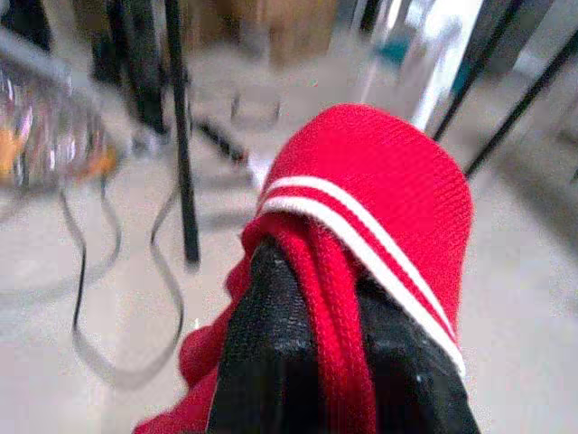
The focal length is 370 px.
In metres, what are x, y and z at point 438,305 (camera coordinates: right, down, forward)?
(0.027, 0.016, 0.067)

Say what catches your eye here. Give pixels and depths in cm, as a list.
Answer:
- red cloth [379,182]: 7.2 cm

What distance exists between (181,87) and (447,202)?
726 millimetres

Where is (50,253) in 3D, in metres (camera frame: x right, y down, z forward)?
(-0.566, 0.082, 0.852)

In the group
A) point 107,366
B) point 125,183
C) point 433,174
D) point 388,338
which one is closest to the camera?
point 388,338

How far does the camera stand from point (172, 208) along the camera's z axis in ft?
3.196

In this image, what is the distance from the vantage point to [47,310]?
77.6 cm

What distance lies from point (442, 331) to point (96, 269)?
91.7 centimetres

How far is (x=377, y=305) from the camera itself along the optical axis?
0.213ft

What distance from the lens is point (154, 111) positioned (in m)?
1.066

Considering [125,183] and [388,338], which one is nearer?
[388,338]

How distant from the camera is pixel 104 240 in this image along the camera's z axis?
888 millimetres

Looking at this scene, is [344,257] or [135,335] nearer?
[344,257]

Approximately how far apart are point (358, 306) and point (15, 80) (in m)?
1.129

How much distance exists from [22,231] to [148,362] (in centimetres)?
46.4

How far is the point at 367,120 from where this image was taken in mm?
89

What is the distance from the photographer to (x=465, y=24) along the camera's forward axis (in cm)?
71.3

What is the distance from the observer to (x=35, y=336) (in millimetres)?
742
